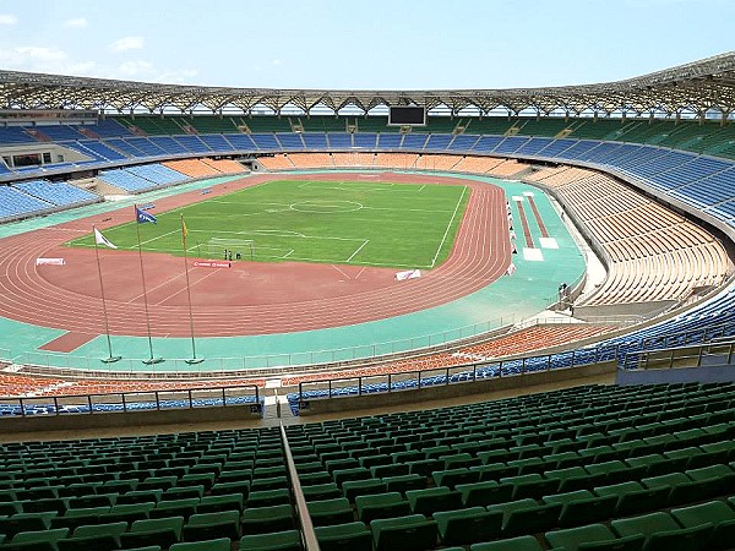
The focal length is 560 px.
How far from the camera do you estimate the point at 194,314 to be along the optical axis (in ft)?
92.3

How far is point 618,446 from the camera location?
7715 millimetres

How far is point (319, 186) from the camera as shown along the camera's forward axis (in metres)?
72.2

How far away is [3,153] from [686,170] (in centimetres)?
6900

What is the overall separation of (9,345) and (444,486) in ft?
80.1

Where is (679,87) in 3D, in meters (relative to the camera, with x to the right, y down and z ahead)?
(26.52, -15.99, 47.97)

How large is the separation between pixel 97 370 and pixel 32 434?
28.2ft

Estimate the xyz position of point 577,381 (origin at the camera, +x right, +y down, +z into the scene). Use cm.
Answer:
(589, 297, 1580)

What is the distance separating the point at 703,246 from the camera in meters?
32.8

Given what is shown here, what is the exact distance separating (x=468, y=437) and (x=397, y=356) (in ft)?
44.2

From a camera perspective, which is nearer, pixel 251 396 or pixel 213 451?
pixel 213 451

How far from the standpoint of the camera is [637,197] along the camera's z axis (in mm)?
49875

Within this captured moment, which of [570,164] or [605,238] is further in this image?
[570,164]

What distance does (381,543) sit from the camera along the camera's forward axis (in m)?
4.93

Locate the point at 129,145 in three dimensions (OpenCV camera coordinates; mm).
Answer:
(-33771, -18492, 79938)

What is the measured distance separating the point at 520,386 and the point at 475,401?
55.4 inches

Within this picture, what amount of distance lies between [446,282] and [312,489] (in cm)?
2686

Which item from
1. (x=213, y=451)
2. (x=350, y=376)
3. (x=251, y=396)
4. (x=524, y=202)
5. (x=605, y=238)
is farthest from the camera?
(x=524, y=202)

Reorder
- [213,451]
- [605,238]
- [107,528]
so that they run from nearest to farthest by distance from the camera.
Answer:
[107,528], [213,451], [605,238]

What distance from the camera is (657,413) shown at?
31.0 ft

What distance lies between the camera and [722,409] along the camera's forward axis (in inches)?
378

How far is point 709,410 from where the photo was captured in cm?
964

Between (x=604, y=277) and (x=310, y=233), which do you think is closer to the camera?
(x=604, y=277)
